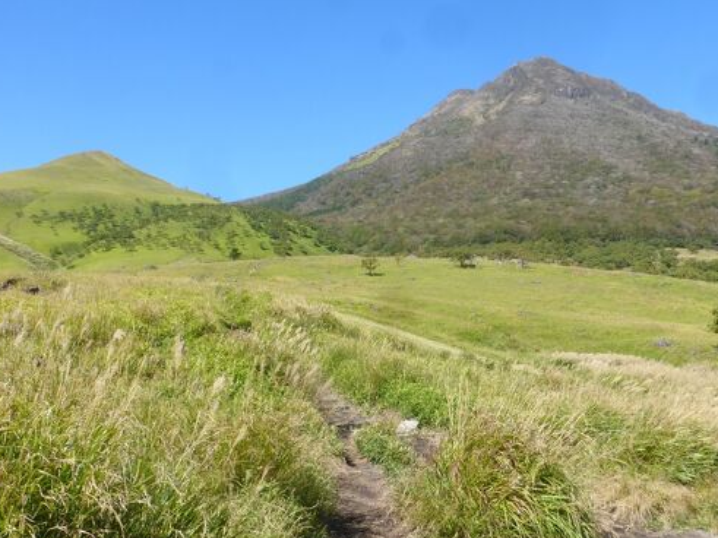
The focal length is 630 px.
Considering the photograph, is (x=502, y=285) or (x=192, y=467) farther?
(x=502, y=285)

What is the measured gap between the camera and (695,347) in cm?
4342

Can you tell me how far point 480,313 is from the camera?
48464 mm

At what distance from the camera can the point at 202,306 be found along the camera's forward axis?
14.6 meters

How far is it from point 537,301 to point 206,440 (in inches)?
2284

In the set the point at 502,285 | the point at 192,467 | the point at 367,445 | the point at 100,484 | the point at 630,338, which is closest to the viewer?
the point at 100,484

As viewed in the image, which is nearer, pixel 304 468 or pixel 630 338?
pixel 304 468

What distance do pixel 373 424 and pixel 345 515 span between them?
3.45m

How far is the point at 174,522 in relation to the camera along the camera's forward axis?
3649 mm

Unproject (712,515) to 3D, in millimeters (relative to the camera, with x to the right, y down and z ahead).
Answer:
(4263, 2971, 7330)

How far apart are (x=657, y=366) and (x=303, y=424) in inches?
1014

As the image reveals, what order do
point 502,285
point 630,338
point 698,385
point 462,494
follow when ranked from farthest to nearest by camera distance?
point 502,285, point 630,338, point 698,385, point 462,494

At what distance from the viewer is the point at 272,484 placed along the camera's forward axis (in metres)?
5.59

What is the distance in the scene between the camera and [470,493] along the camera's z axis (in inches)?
237

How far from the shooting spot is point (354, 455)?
9.00 meters

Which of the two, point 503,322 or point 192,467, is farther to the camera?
point 503,322

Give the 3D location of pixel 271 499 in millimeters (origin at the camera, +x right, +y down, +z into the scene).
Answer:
(-773, 2040, 5543)

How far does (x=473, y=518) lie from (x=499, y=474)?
1.61 feet

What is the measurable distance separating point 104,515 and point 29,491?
0.41 m

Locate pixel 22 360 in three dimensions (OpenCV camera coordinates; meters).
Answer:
(-2.58, 0.71, 4.91)

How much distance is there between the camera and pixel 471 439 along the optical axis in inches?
244

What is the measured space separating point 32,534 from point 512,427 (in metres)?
4.49

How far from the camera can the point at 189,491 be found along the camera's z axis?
400cm
